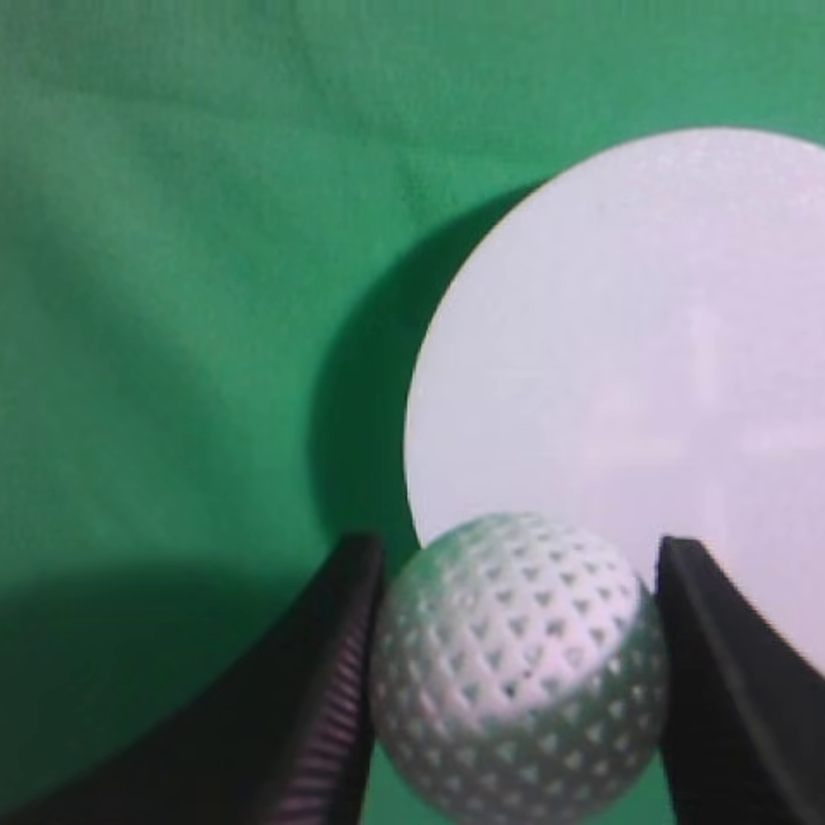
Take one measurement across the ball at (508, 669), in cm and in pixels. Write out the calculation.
Real size ≈ 3.4 cm
Edge pixels: (373, 669), (664, 669)
Size in pixels = 664 - 373 = 291 px
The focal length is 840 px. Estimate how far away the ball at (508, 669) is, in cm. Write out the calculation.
Distance from the camera = focal length * real size / size in pixels = 840 * 3.4 / 291 = 9.8 cm
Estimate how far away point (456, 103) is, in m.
0.173
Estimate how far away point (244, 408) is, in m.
0.180
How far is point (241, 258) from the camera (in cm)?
17.8
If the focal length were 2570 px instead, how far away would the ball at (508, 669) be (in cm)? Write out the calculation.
Distance from the camera = focal length * real size / size in pixels = 2570 * 3.4 / 291 = 30.0 cm
